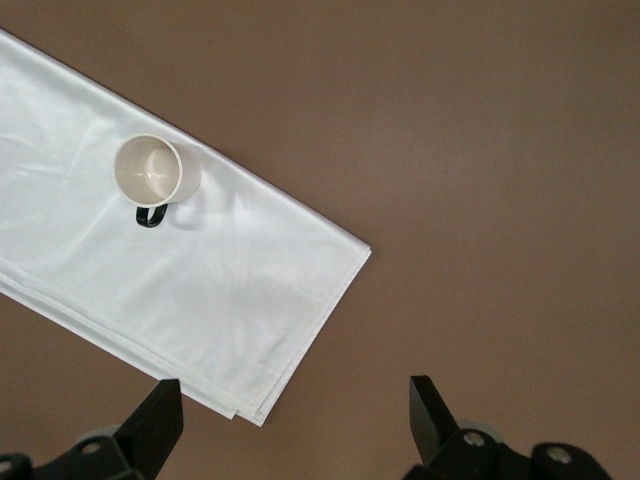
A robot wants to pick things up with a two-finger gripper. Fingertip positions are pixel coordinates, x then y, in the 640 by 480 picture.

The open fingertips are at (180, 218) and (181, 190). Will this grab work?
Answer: No

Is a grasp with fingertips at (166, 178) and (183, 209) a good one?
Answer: Yes

